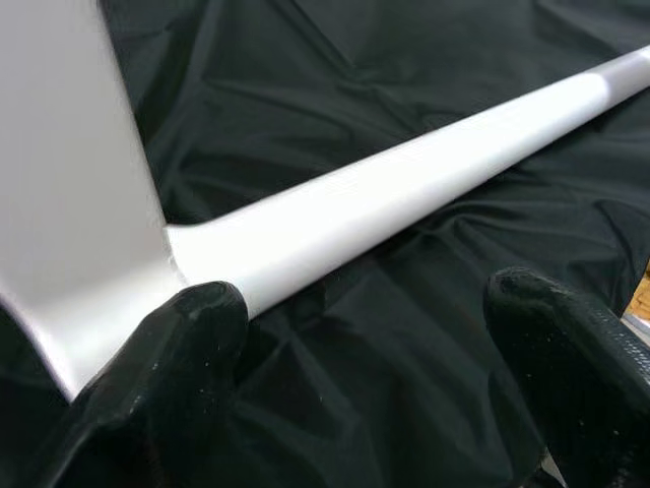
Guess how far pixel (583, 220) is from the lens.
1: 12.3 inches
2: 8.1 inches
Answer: 2: 8.1 inches
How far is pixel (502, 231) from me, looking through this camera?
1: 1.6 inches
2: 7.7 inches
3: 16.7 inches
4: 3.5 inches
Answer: 2: 7.7 inches
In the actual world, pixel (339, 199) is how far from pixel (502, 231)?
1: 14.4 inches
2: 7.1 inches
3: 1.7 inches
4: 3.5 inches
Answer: 4: 3.5 inches
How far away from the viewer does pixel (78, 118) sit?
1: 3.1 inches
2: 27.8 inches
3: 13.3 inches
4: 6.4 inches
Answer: 1: 3.1 inches
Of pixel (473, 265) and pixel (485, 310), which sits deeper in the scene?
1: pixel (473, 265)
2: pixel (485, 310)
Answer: 1: pixel (473, 265)
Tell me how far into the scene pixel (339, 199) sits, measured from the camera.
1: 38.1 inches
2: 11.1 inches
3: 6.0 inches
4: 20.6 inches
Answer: 3: 6.0 inches
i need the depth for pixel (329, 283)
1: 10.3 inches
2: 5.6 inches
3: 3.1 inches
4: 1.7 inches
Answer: 2: 5.6 inches
